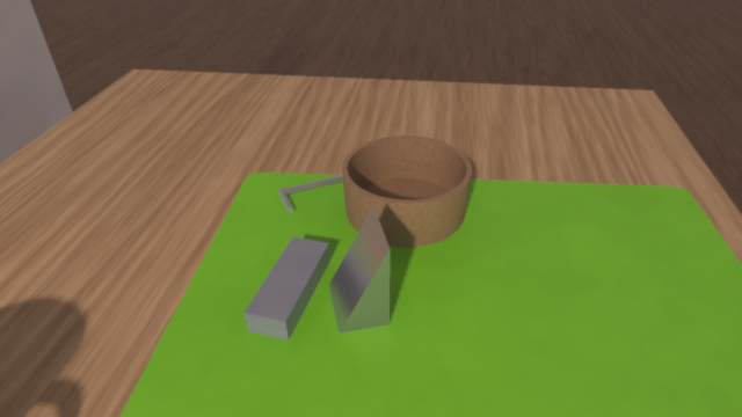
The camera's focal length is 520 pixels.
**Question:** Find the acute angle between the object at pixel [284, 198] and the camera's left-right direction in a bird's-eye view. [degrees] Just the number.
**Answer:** 23

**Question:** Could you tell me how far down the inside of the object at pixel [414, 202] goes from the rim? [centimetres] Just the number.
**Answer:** 4

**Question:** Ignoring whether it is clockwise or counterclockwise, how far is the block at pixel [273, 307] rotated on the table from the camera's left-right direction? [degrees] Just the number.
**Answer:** 74

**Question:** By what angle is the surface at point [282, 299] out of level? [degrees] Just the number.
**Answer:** 0

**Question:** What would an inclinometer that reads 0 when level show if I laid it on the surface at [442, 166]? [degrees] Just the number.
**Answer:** 88

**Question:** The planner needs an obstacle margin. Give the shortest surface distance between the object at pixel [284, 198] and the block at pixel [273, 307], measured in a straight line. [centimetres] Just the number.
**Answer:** 5

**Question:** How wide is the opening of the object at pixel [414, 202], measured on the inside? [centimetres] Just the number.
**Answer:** 9

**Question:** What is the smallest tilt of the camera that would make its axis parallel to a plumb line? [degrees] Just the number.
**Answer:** 54

